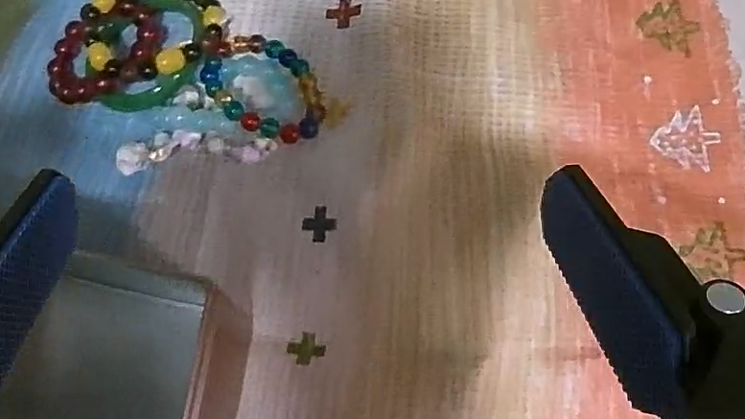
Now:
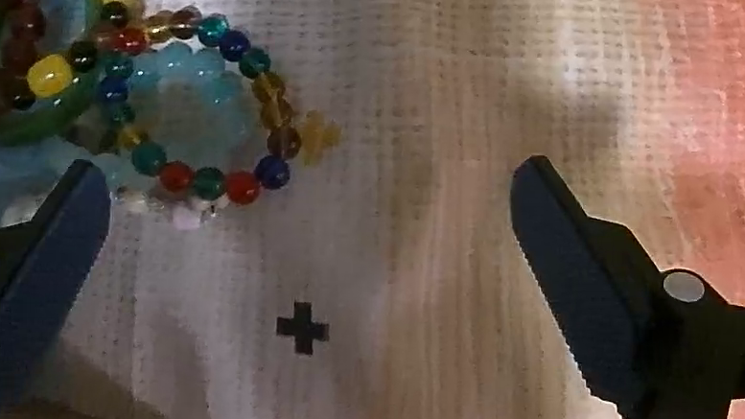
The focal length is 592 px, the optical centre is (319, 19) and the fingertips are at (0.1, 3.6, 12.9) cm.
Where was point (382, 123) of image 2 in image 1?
[377, 106]
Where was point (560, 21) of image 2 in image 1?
[489, 56]
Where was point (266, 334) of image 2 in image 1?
[294, 229]
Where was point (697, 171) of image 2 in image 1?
[579, 152]
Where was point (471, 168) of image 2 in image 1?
[430, 136]
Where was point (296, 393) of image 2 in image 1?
[311, 268]
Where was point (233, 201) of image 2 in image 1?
[282, 142]
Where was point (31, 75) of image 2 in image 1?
[158, 58]
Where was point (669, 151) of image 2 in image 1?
[559, 139]
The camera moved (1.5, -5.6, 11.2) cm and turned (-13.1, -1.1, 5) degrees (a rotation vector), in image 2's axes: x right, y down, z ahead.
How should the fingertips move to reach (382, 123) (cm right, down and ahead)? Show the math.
Same point in image 1: (377, 106)
Lens distortion: small
Without the rotation = (377, 106) rotated by (13.1, 1.1, -5) degrees = (390, -36)
Shift in y = -36 - 123 = -159 px
Pixels from centre = -36 - 19 = -55 px
Depth = (focal length * move down - pixels from centre * move ahead) / shift = (592 * (-5.6) - (-55) * 11.2) / (-159) = (-3315.2 - (-616)) / (-159) = -2699.2 / (-159) = 17.0 cm
Right of the camera = (x - centre x) * depth / focal length = (382 - 319) * 17.0 / 592 = 1.8 cm
Down from the camera = (y - centre y) * depth / focal length = (123 - 19) * 17.0 / 592 = 3.0 cm
Offset = (right, down, depth) - fingertips = (1.8, 3.0, 17.0) - (0.1, 3.6, 12.9) = (1.7, -0.6, 4.1) cm
Between the fingers? no
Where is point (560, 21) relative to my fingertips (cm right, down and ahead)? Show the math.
Same point in image 1: (489, 56)
Lens distortion: small
Without the rotation = (489, 56) rotated by (13.1, 1.1, -5) degrees = (501, -96)
Shift in y = -96 - 21 = -117 px
Pixels from centre = -96 - 19 = -115 px
Depth = (focal length * move down - pixels from centre * move ahead) / shift = (592 * (-5.6) - (-115) * 11.2) / (-117) = (-3315.2 - (-1288)) / (-117) = -2027.2 / (-117) = 17.3 cm
Right of the camera ~ 7.5 cm
Down from the camera ~ 0.1 cm
Offset = (right, down, depth) - fingertips = (7.5, 0.1, 17.3) - (0.1, 3.6, 12.9) = (7.4, -3.5, 4.4) cm
Between the fingers? no
